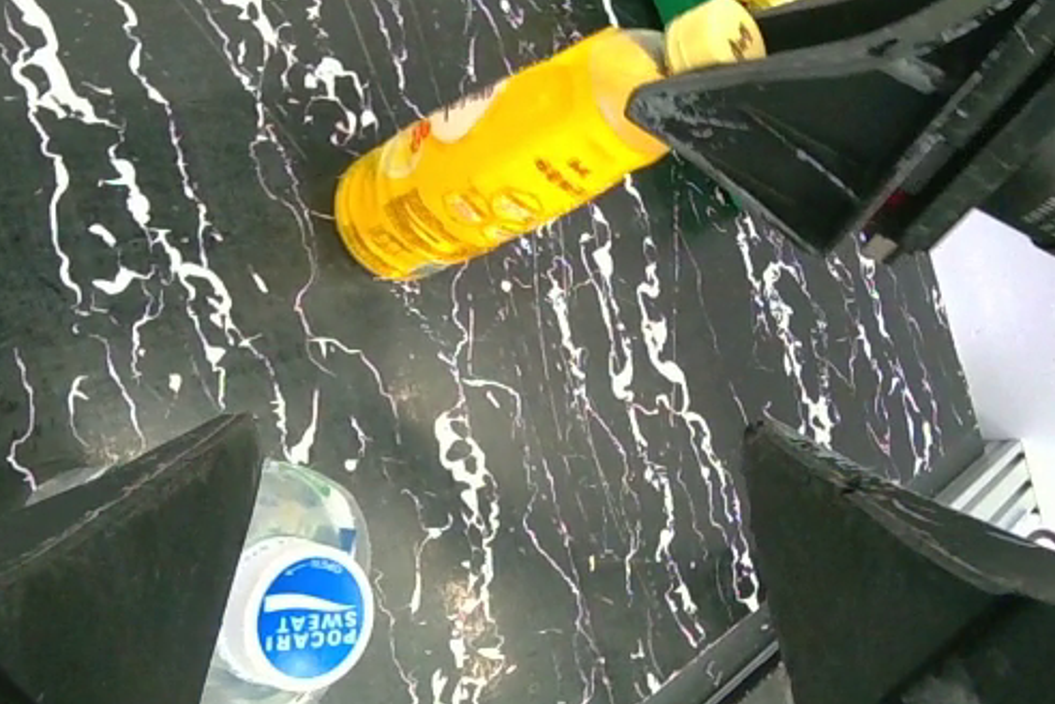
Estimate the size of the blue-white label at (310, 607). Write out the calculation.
Actual size ≈ 2.4 cm
Endpoints: (310, 559), (310, 679)
Size in the image = 679 - 559 = 120 px
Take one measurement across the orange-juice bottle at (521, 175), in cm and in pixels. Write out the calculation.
Actual size ≈ 5.5 cm
Endpoints: (480, 92), (544, 221)
Size in the image = sqrt((544 - 480)^2 + (221 - 92)^2) = 144 px
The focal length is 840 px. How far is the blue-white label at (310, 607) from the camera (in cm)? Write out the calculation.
Depth = focal length * actual size / size in the image = 840 * 2.4 / 120 = 16.8 cm
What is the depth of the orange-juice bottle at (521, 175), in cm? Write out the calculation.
Depth = focal length * actual size / size in the image = 840 * 5.5 / 144 = 32.1 cm
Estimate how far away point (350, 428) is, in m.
0.402
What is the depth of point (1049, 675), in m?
0.064
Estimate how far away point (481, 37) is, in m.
0.488
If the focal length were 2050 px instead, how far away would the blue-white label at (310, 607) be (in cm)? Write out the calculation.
Depth = focal length * actual size / size in the image = 2050 * 2.4 / 120 = 41.0 cm
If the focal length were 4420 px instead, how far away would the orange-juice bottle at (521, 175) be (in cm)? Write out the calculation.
Depth = focal length * actual size / size in the image = 4420 * 5.5 / 144 = 168.8 cm
